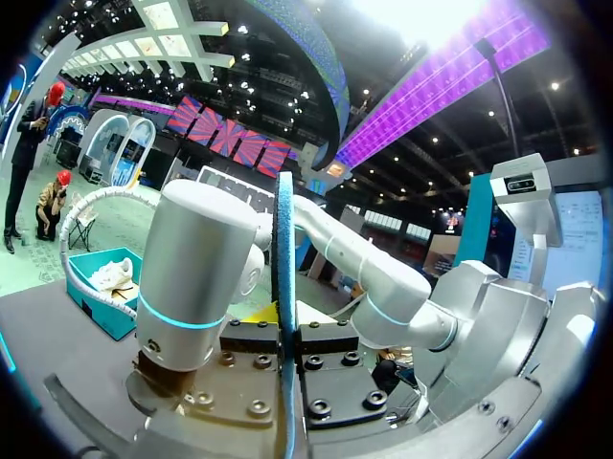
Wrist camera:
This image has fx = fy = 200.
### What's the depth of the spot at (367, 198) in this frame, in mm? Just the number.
7021

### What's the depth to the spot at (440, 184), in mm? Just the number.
5779

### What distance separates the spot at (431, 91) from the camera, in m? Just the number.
2.505

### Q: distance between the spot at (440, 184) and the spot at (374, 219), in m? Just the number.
2.860

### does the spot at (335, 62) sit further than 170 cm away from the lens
Yep

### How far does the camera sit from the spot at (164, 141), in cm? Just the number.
605.4

